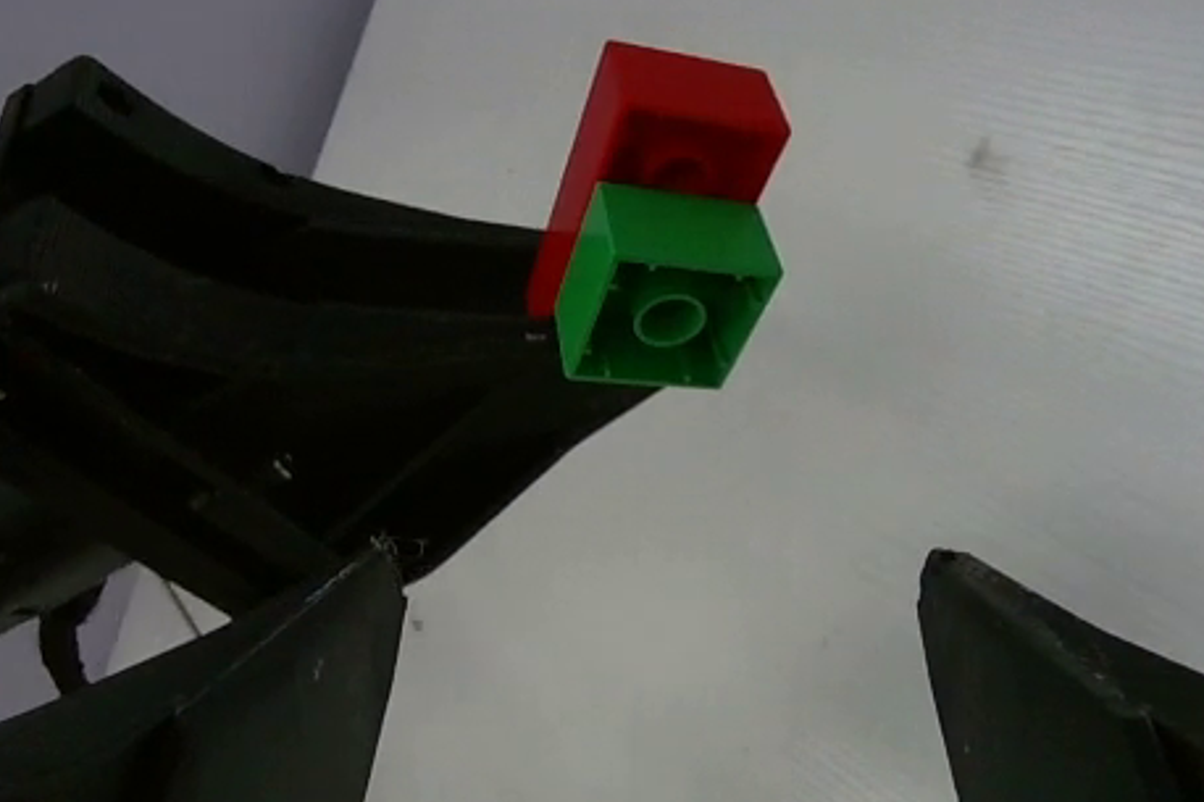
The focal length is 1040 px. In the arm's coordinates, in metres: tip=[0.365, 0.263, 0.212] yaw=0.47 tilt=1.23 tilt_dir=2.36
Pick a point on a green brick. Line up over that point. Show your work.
Green brick: pixel (674, 274)
Spot straight below the gripper: (1142, 629)
Error right in the image ≈ -0.011 m
Error up in the image ≈ 0.054 m
Image right, in the arm's axes = (cos(yaw), sin(yaw)) = (cos(0.47), sin(0.47)) = (0.892, 0.453)
Image up, in the arm's axes = (-sin(yaw), cos(yaw)) = (-0.453, 0.892)
Move = error right · image right + error up · image up = -0.011 · (0.892, 0.453) + 0.054 · (-0.453, 0.892) = (-0.034, 0.043) m
Target = tip + move = (0.365, 0.263) + (-0.034, 0.043) = (0.331, 0.306) m
Distance to move = √((-0.034)² + 0.043²) = 0.055 m
Already lined up (within 0.02 m)? 0.055 ≥ 0.02, so no
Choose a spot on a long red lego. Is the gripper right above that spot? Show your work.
Long red lego: pixel (674, 122)
Spot straight below the gripper: (1142, 629)
Error right in the image ≈ -0.002 m
Error up in the image ≈ 0.076 m
Image right, in the arm's axes = (cos(yaw), sin(yaw)) = (cos(0.47), sin(0.47)) = (0.892, 0.453)
Image up, in the arm's axes = (-sin(yaw), cos(yaw)) = (-0.453, 0.892)
Move = error right · image right + error up · image up = -0.002 · (0.892, 0.453) + 0.076 · (-0.453, 0.892) = (-0.036, 0.067) m
Target = tip + move = (0.365, 0.263) + (-0.036, 0.067) = (0.329, 0.330) m
Distance to move = √((-0.036)² + 0.067²) = 0.076 m
Lined up (within 0.02 m)? 0.076 ≥ 0.02, so no
